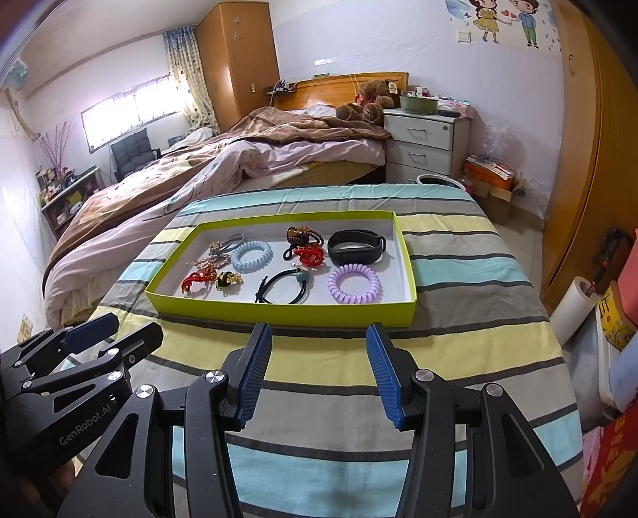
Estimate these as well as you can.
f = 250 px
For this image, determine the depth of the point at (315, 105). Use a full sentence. Along the camera's viewing axis, the point at (315, 105) is 171.2 cm out.
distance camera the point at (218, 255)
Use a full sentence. The range from the camera to the point at (218, 255) is 30.5 cm.
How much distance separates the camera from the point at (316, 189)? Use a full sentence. Along the camera's viewing axis, the point at (316, 189) is 43.6 cm out.
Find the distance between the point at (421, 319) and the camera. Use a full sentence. The camera sees the point at (421, 319) at a depth of 20.4 cm.
